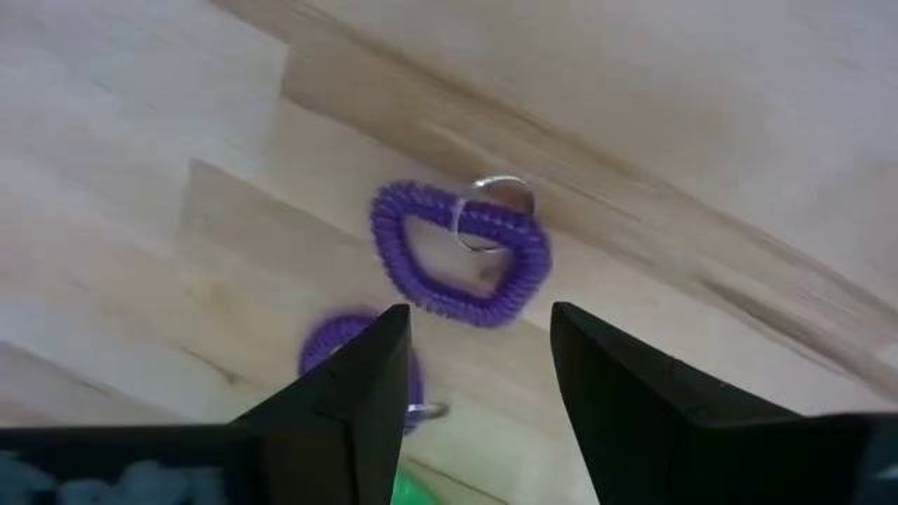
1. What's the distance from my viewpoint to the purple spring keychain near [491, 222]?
Looks like 12.3 cm.
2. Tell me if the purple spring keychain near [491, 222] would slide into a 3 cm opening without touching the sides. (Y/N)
N.
